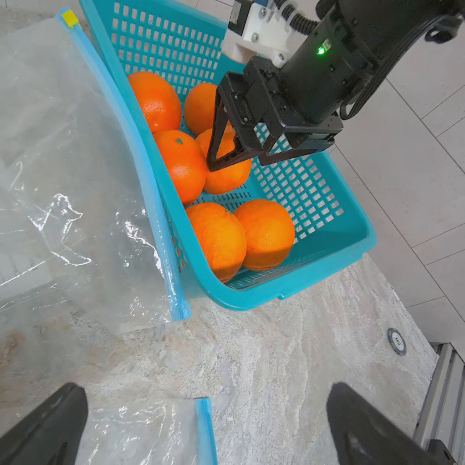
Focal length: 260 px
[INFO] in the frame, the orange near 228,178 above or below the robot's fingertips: above
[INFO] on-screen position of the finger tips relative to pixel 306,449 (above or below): above
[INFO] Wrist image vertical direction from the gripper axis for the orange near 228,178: up
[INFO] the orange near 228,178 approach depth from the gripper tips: 232 mm
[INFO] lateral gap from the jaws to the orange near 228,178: right by 20 mm
